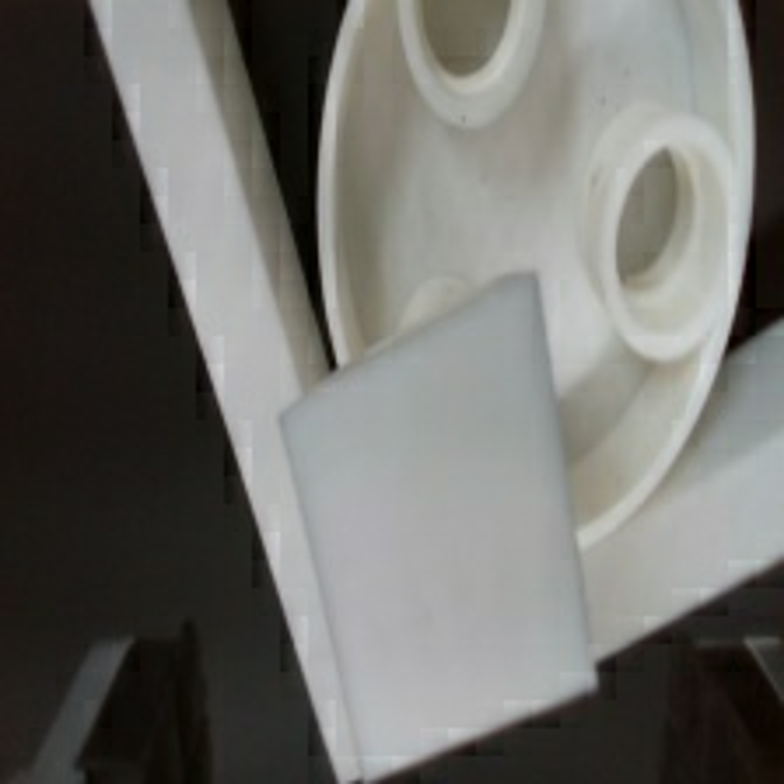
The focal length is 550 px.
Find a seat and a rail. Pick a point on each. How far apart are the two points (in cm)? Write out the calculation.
Seat: pixel (526, 176), depth ≈ 14.9 cm
Rail: pixel (218, 246), depth ≈ 13.2 cm
Gap in the image plane ≈ 7.9 cm
Depth gap = 14.9 − 13.2 = 1.7 cm
Distance = √(gap in the image plane² + depth gap²) = √(7.9² + 1.7²) = 8.1 cm
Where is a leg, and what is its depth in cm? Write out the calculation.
Pixel: (439, 544)
Edge pixels: (313, 556), (565, 499)
Size in pixels = √((565 − 313)² + (556 − 499)²) = 258 px
Actual size ≈ 3.5 cm
Distance from the camera = focal length × actual size / size in pixels = 550 × 3.5 / 258 = 7.5 cm
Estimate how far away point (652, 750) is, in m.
0.197
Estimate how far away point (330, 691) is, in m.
0.159
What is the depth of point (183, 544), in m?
0.183
